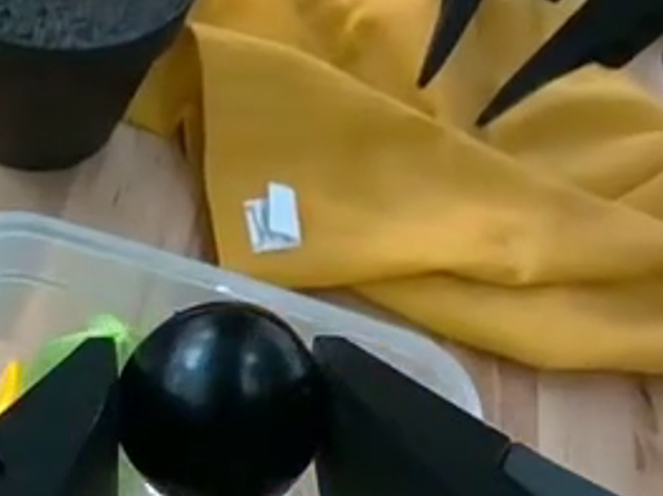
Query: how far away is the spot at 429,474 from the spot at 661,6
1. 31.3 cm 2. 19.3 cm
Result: 1
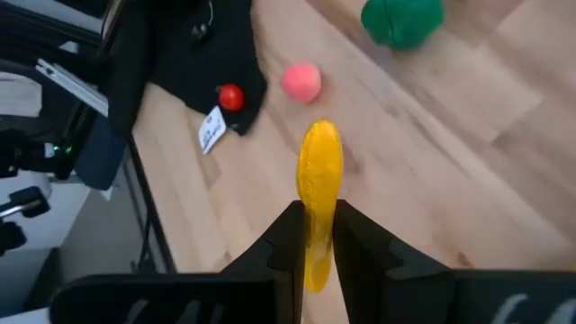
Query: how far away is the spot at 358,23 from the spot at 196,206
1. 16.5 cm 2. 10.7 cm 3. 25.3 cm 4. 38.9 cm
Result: 3
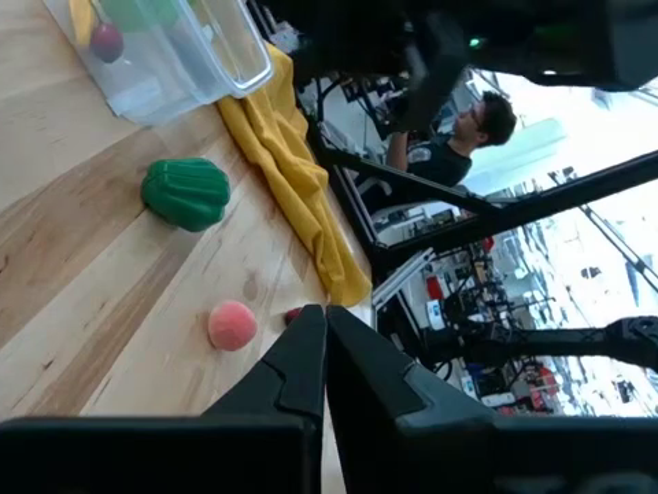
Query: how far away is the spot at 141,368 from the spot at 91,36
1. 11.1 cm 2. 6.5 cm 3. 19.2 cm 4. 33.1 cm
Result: 3
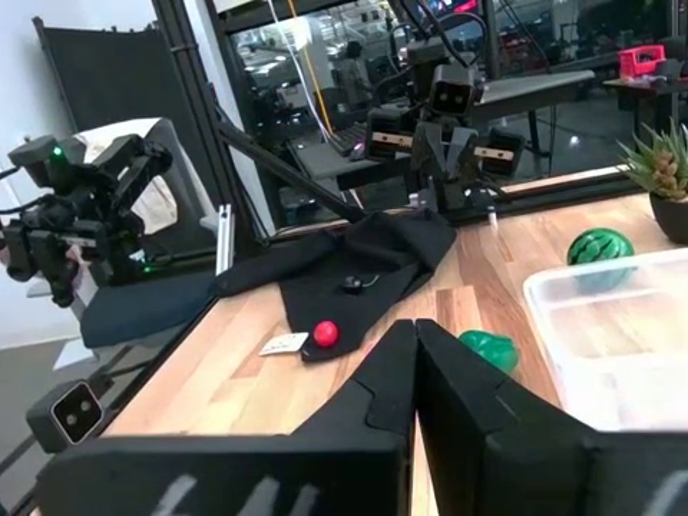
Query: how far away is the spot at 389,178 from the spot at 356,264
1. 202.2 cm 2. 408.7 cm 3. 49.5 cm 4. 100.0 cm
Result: 3
